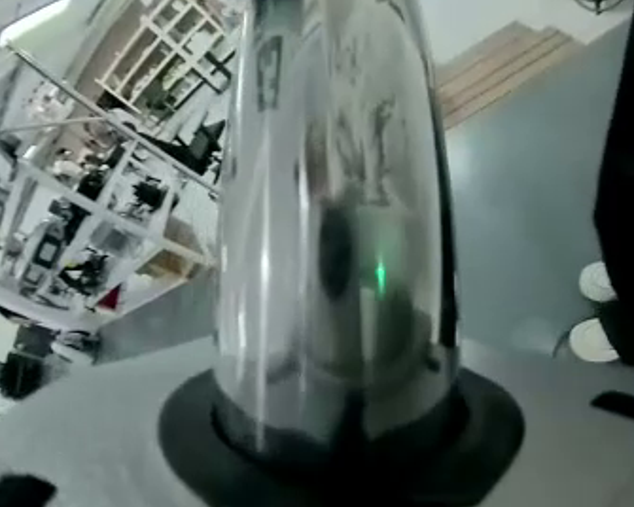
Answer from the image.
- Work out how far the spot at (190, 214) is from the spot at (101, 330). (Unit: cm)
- My estimate is 154.2 cm.
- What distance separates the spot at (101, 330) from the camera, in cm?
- 264.4 cm, roughly.
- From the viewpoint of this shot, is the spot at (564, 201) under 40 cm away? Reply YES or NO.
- NO.
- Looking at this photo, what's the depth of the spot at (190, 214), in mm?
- Estimated at 2983 mm.
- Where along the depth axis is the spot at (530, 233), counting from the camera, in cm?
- I'd estimate 81.2 cm.
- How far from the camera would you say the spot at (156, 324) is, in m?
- The depth is 1.951 m.
